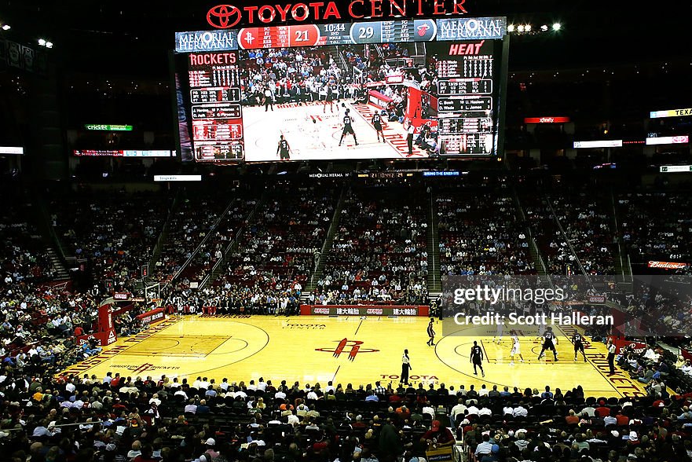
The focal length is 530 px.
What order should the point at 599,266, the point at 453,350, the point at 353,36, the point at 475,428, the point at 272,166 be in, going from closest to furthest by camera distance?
the point at 475,428
the point at 453,350
the point at 353,36
the point at 599,266
the point at 272,166

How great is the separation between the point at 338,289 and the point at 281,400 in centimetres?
1781

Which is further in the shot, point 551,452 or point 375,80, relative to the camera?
point 375,80

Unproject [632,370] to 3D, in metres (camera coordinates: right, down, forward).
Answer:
(10.66, 5.18, 19.43)

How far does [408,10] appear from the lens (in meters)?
27.5

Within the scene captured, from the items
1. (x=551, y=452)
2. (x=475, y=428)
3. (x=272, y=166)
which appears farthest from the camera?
(x=272, y=166)

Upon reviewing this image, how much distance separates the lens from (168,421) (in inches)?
511

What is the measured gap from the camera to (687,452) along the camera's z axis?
34.5ft

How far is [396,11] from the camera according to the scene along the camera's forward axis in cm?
2789

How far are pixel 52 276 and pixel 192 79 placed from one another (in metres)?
16.4

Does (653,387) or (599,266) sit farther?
(599,266)

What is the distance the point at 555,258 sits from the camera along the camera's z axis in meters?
34.8

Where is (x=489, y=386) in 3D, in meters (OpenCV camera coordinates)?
(5.02, 5.43, 18.41)

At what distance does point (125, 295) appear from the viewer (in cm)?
3111

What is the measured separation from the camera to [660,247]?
34080mm

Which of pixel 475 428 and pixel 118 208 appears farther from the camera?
pixel 118 208

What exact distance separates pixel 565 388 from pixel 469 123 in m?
14.9

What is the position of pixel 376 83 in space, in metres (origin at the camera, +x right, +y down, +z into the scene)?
(1.65, -7.90, 28.06)

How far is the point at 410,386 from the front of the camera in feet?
55.0

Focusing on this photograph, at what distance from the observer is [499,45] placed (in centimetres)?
2709

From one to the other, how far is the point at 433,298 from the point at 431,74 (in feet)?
42.2

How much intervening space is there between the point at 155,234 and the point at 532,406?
34062 mm

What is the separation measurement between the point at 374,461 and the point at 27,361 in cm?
1703
